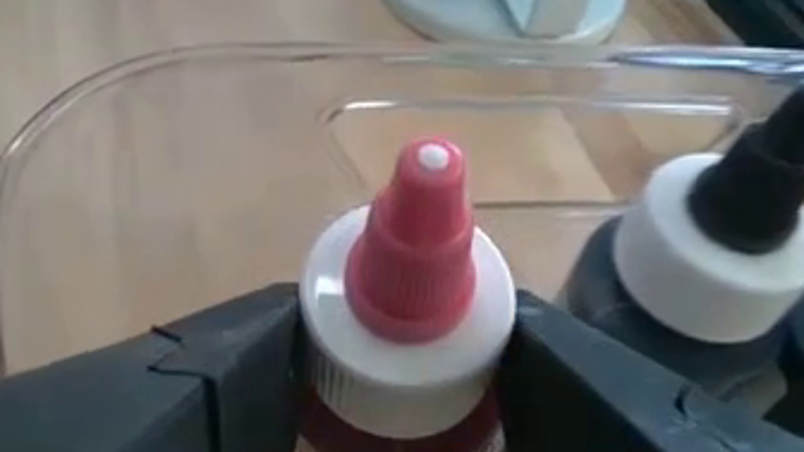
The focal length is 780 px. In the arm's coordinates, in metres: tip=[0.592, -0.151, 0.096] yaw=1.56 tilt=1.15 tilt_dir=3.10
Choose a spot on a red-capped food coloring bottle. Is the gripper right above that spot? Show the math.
Red-capped food coloring bottle: pixel (391, 362)
Going straight down, the gripper lands at: (407, 319)
Offset right in the image ~ -0.005 m
Offset up in the image ~ -0.014 m
Image right, in the arm's axes = (cos(yaw), sin(yaw)) = (cos(1.56), sin(1.56)) = (0.011, 1.000)
Image up, in the arm's axes = (-sin(yaw), cos(yaw)) = (-1.000, 0.011)
Move = offset right * image right + offset up * image up = -0.005 * (0.011, 1.000) + (-0.014) * (-1.000, 0.011) = (0.014, -0.005) m
New position = tip + move = (0.592, -0.151) + (0.014, -0.005) = (0.606, -0.156) m
Distance to move = sqrt(0.014**2 + (-0.005)**2) = 0.015 m
Lined up (within 0.02 m)? 0.015 < 0.02, so yes
